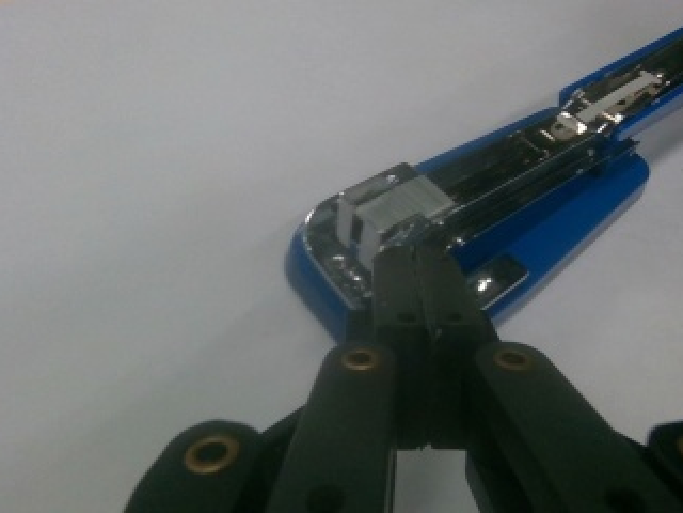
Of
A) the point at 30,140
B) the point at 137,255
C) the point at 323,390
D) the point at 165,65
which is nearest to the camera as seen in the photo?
the point at 323,390

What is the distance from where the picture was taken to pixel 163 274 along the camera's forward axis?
0.442 ft

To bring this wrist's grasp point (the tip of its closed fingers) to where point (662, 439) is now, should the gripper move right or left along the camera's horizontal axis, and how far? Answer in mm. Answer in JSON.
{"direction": "right", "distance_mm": 24}

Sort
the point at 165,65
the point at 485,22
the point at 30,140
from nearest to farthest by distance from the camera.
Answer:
the point at 30,140
the point at 165,65
the point at 485,22

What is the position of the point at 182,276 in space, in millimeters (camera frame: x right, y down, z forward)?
(-45, 6, 134)

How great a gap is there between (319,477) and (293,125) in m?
0.148

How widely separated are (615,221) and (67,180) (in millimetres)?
187

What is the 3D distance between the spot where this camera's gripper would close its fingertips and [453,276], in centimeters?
2.6

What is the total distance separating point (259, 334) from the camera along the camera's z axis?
0.125 meters

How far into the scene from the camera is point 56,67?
7.42 inches

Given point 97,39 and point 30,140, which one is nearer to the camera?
point 30,140

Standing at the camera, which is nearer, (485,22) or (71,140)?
(71,140)

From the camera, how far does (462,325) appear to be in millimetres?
73

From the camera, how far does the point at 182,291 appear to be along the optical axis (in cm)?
13.2

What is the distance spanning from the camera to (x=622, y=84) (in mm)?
155

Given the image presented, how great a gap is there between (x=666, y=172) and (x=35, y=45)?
26.4 cm

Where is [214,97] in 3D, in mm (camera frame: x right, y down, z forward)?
(-50, -63, 185)

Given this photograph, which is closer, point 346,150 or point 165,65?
point 346,150

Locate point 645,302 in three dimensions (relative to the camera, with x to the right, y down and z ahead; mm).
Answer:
(96, 14, 140)

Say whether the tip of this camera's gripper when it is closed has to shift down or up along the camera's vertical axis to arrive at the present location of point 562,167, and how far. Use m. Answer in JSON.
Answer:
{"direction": "up", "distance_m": 0.034}

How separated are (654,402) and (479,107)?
0.130m

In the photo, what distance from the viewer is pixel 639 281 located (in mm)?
145

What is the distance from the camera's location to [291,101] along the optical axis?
0.187 meters

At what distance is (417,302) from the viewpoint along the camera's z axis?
81 mm

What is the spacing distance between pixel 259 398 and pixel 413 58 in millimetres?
169

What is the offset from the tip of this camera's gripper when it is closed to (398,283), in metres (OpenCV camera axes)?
(-0.006, -0.002, -0.026)

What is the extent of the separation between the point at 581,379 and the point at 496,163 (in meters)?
0.064
